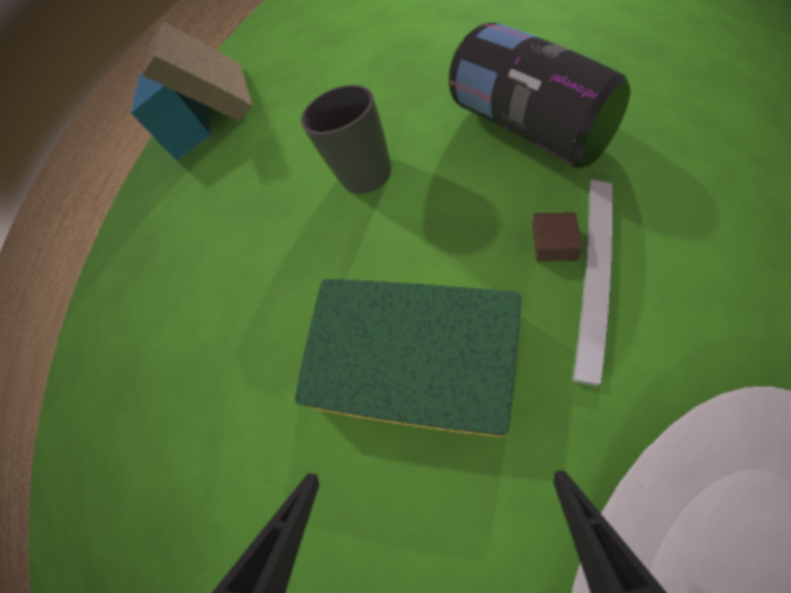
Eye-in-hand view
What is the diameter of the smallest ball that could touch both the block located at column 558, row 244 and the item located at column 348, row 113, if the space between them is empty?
106 millimetres
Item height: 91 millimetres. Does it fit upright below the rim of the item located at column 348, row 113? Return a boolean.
false
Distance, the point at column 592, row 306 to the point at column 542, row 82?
138 millimetres
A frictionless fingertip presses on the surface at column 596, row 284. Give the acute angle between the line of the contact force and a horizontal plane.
90 degrees
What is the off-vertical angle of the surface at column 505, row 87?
29 degrees
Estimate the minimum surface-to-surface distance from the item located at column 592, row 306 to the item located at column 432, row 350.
33 millimetres
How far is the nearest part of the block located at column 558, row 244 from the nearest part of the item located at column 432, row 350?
35 millimetres
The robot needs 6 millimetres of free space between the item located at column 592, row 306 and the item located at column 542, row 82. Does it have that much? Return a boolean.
true
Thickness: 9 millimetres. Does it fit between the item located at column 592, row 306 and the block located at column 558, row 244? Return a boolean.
false
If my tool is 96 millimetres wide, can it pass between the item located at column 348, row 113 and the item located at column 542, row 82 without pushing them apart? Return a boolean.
false
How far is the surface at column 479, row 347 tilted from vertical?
90 degrees
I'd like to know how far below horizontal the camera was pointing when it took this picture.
63 degrees
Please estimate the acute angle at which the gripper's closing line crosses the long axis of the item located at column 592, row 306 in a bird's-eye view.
76 degrees
